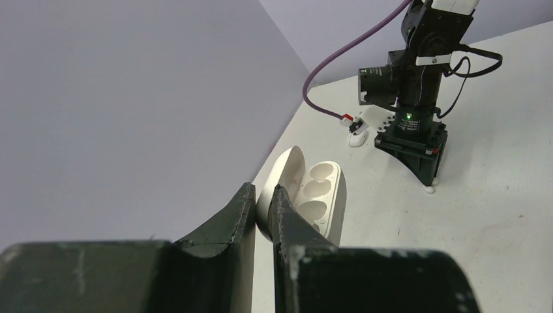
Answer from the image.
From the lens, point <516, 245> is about 37 cm away.
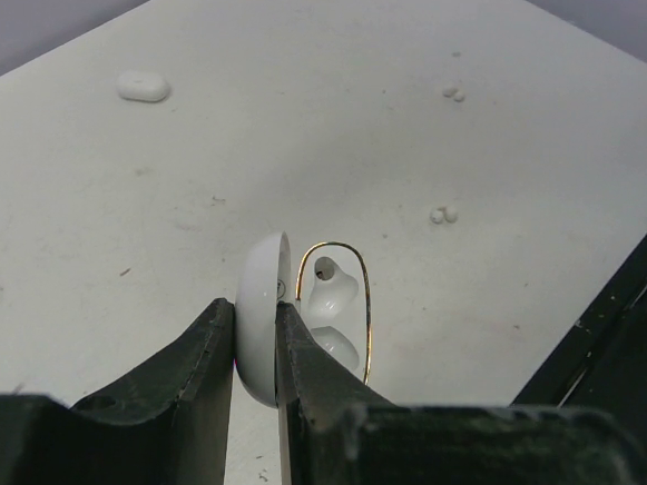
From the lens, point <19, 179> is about 52 cm away.
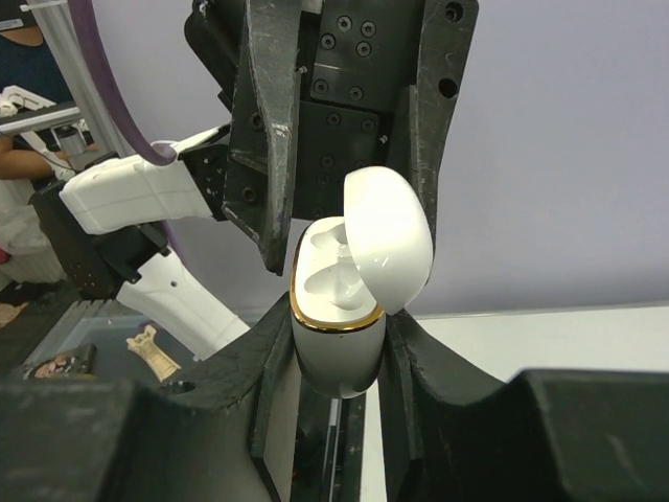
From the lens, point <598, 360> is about 64 cm away.
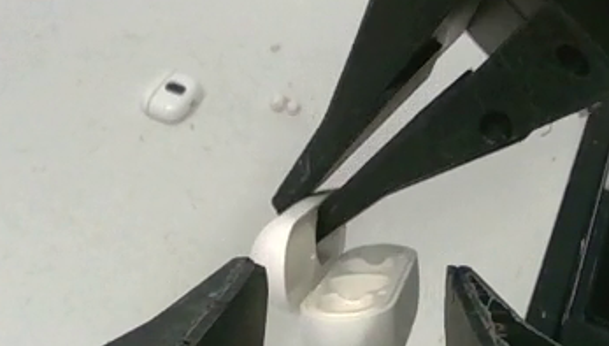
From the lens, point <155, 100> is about 73 cm away.
